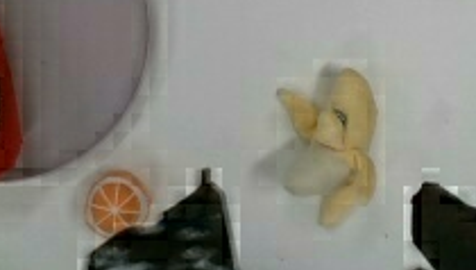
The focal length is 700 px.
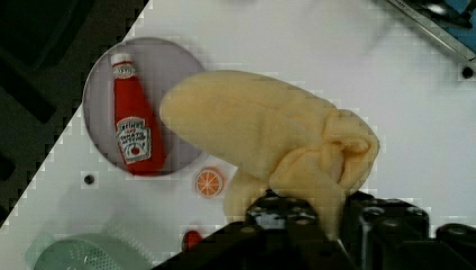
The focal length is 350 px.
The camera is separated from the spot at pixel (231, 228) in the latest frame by 4 inches.
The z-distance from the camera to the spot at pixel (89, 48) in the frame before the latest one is 23 inches.
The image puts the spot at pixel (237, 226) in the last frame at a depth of 4 inches.
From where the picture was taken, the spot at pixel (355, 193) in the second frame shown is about 6 inches away.
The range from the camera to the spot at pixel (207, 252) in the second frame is 4 inches.
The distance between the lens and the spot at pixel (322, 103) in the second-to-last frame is 23 inches.
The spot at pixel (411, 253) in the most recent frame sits 4 inches from the camera.
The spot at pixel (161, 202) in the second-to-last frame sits 23 inches from the camera.
